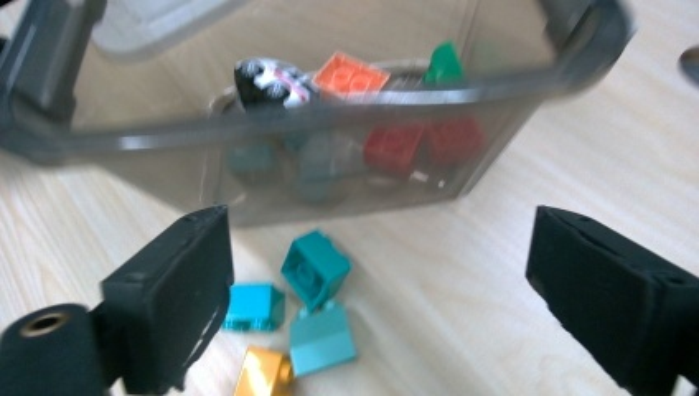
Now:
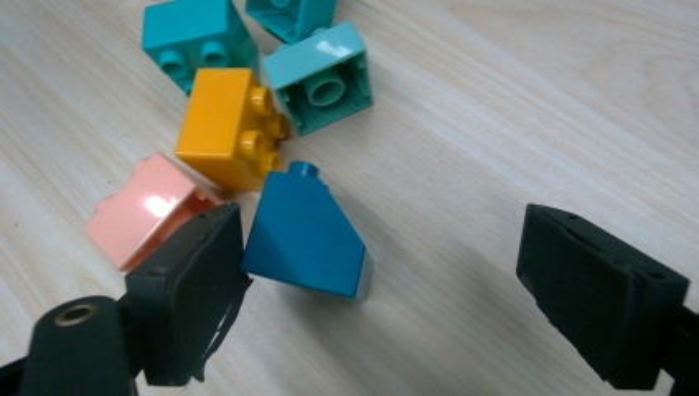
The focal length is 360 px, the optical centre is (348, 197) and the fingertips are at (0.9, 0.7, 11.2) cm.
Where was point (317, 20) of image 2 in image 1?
[328, 297]
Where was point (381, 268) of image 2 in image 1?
out of view
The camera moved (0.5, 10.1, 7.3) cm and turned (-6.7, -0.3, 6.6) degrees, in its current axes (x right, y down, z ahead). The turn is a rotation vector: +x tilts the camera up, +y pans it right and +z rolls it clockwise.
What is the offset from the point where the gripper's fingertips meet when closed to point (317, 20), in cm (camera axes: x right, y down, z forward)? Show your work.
In image 1: (328, 297)
Lens distortion: small
With the camera's turn undone = (328, 297) rotated by (6.7, 0.3, -6.6) degrees = (339, 254)
Parallax in y = 254 - 20 = 234 px
Pixels from centre = 254 - 197 = 57 px
Depth = (focal length * move down - pixels from centre * move ahead) / parallax = (360 * 10.1 - 57 * 7.3) / 234 = (3636 - 416.1) / 234 = 3219.9 / 234 = 13.8 cm
Right of the camera = (x - centre x) * depth / focal length = (317 - 348) * 13.8 / 360 = -1.2 cm
Down from the camera = (y - centre y) * depth / focal length = (20 - 197) * 13.8 / 360 = -6.8 cm
Offset = (right, down, depth) - fingertips = (-1.2, -6.8, 13.8) - (0.9, 0.7, 11.2) = (-2.1, -7.5, 2.6) cm
Between the fingers? no
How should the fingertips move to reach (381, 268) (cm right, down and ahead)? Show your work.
In image 1: out of view, so can't triangulate
Depth by eye ~ 11.9 cm
Right of the camera = (x - centre x) * depth / focal length = (381 - 348) * 11.9 / 360 = 1.1 cm
Down from the camera = (y - centre y) * depth / focal length = (268 - 197) * 11.9 / 360 = 2.3 cm
Offset = (right, down, depth) - fingertips = (1.1, 2.3, 11.9) - (0.9, 0.7, 11.2) = (0.2, 1.6, 0.7) cm
Between the fingers? maybe
